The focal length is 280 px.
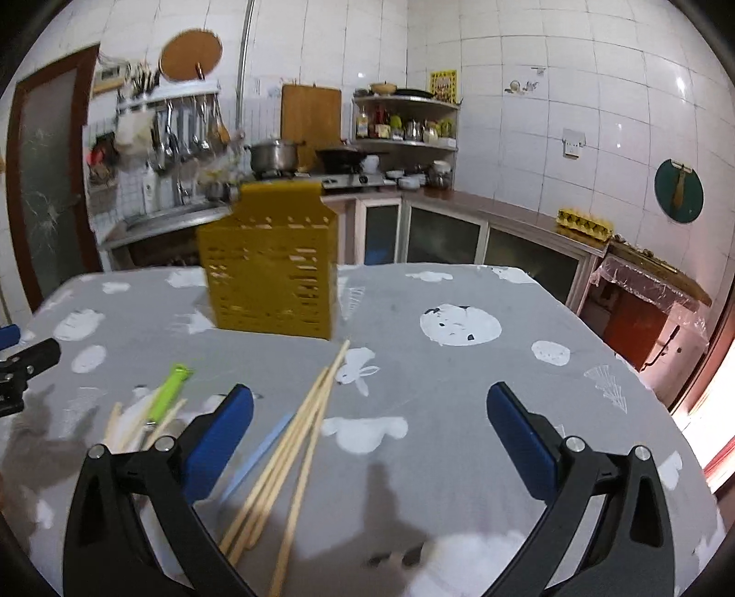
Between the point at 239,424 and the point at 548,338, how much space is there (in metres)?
0.378

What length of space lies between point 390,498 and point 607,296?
164.1 centimetres

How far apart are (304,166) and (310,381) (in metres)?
1.692

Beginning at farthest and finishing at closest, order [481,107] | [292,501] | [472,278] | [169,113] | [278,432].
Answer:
[481,107], [169,113], [472,278], [278,432], [292,501]

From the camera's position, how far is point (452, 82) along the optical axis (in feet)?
5.022

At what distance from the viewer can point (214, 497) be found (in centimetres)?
14.1

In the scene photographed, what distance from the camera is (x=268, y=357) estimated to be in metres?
0.285

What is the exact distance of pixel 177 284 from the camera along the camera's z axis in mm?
404

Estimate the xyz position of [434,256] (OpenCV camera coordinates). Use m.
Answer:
(0.367, -0.248, 1.534)

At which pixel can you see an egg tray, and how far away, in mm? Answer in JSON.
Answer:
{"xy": [582, 225], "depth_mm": 1042}

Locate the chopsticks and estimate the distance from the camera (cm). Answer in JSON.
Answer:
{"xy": [307, 415], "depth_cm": 22.2}

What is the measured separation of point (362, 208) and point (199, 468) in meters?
1.437

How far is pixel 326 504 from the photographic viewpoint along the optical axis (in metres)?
0.154

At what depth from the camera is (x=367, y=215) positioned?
4.728 feet

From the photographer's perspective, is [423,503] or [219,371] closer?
[423,503]

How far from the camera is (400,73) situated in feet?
5.703

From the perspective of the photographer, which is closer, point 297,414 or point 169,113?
point 297,414

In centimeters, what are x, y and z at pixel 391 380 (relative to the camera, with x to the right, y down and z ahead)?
(2.2, 7.6, 26.7)

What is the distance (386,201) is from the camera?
4.860 feet

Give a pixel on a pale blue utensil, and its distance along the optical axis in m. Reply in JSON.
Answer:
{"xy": [257, 454], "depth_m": 0.182}
